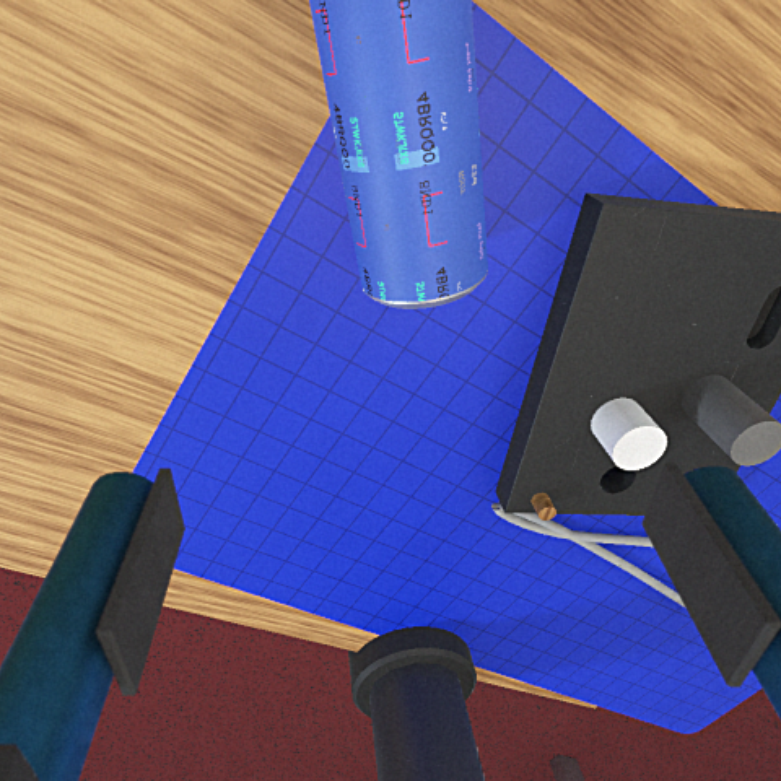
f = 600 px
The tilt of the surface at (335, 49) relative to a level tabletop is 55°.
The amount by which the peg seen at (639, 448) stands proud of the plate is 25 mm.
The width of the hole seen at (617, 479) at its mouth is 21 mm.
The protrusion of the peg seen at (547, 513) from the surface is 12 mm.
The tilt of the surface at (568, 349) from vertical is 89°.
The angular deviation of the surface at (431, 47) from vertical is 73°.
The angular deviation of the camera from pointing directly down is 33°.
